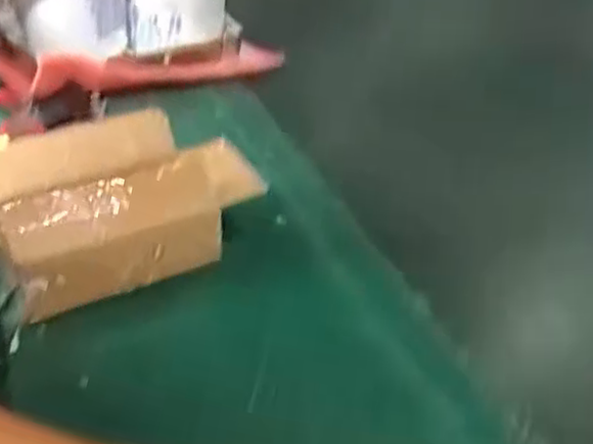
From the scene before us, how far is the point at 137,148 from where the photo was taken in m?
0.537

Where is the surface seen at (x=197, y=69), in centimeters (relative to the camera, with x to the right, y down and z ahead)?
(-10.8, -16.7, 80.8)

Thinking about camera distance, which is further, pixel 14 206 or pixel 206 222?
pixel 206 222

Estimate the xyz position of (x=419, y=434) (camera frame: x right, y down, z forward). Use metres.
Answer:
(0.077, 0.133, 0.454)

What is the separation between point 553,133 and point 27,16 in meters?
0.684

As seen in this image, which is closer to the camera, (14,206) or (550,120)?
(14,206)

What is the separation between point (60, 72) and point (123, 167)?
261 millimetres

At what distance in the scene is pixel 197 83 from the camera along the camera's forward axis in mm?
808

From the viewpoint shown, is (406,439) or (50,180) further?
(50,180)

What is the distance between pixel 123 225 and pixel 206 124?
295 mm

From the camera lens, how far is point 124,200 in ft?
1.674

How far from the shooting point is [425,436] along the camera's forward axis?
45.2 cm

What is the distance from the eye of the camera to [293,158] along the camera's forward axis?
2.467 ft

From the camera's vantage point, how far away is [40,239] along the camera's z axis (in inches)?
19.04

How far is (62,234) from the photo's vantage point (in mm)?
483

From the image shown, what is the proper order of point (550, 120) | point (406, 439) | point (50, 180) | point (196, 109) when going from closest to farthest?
1. point (406, 439)
2. point (50, 180)
3. point (196, 109)
4. point (550, 120)

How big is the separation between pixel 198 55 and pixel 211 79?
4.2 cm

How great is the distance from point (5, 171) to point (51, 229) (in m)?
0.050

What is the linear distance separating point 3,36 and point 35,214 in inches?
16.49

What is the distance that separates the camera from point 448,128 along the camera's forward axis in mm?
1209

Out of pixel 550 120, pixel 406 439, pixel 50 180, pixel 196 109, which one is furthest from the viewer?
pixel 550 120

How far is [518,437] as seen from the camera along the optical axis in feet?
1.441

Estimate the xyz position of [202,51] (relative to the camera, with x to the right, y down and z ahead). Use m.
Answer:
(-0.105, -0.192, 0.828)
